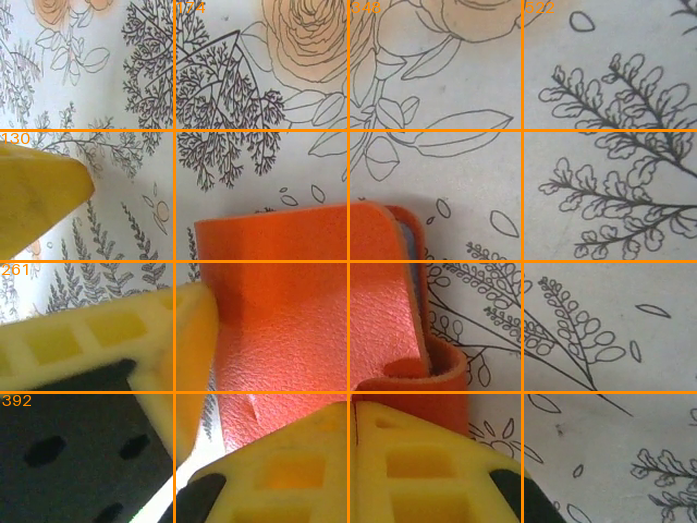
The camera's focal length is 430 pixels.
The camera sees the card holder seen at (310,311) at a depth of 4.0 inches.
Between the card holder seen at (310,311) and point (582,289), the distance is 2.3 inches.
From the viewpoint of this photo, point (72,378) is 2.9 inches away.
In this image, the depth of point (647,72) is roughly 2.7 inches.
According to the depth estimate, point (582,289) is 3.1 inches from the camera.
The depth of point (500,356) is 3.5 inches.
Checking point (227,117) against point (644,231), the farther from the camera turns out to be point (227,117).
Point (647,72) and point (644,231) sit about 1.0 inches from each other.
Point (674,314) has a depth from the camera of 2.8 inches.
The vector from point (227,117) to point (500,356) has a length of 3.9 inches.
